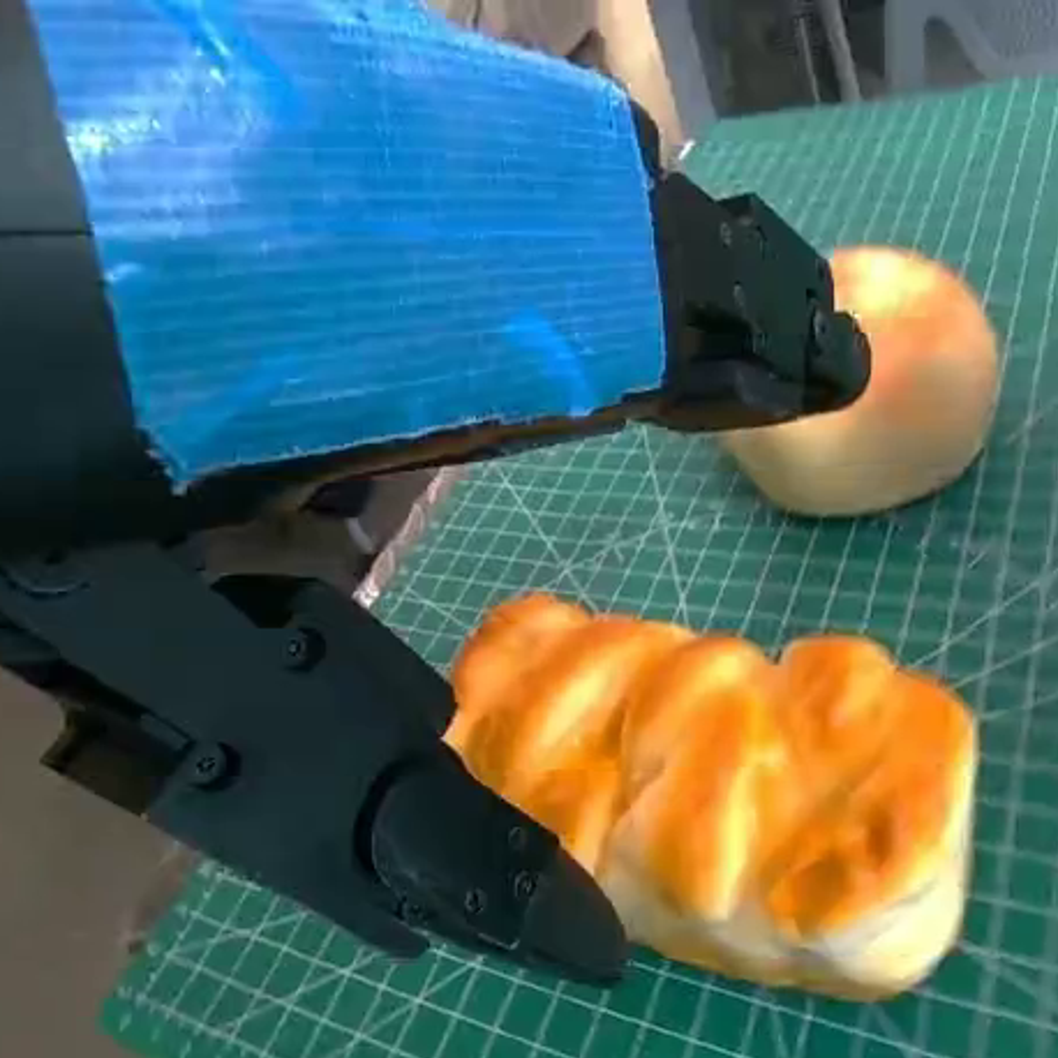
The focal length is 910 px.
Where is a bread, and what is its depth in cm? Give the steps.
Location: (768, 814)
Edges: (686, 959), (729, 638)
Size in pixels = √((729 − 686)² + (959 − 638)²) = 324 px
Real size ≈ 5.8 cm
Distance from the camera = focal length × real size ÷ size in pixels = 910 × 5.8 ÷ 324 = 16.3 cm
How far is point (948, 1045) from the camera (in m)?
0.153
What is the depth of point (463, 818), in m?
0.092
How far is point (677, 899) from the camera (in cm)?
15.1
